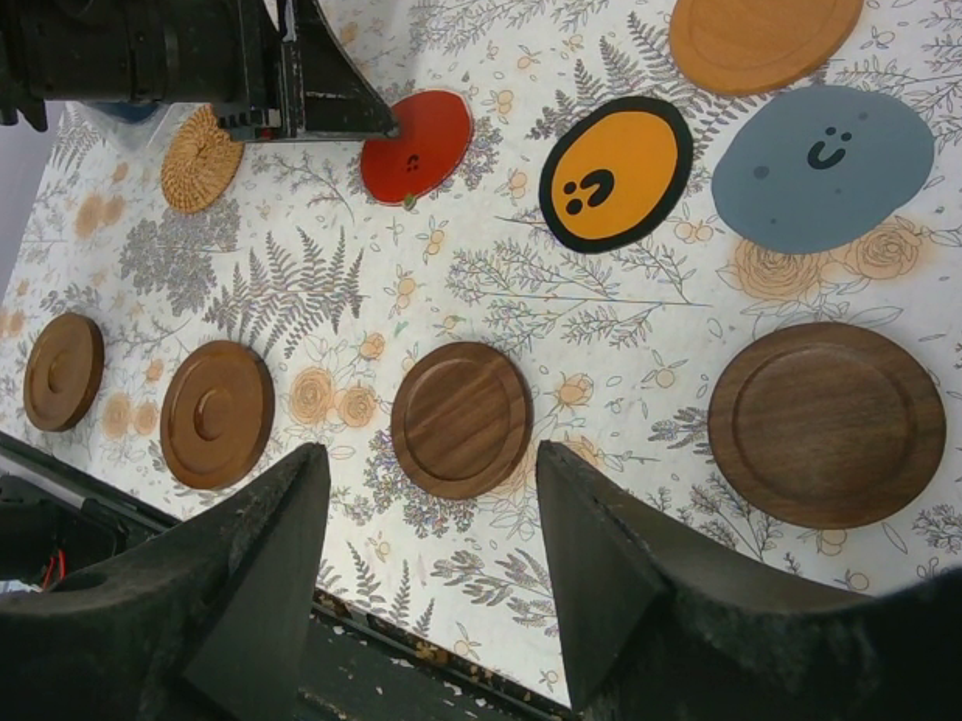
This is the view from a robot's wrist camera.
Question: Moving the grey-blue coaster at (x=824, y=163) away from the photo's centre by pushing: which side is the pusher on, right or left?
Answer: left

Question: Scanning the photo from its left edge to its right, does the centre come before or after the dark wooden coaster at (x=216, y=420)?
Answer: after

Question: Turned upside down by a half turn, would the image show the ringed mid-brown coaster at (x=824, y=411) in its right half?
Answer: no

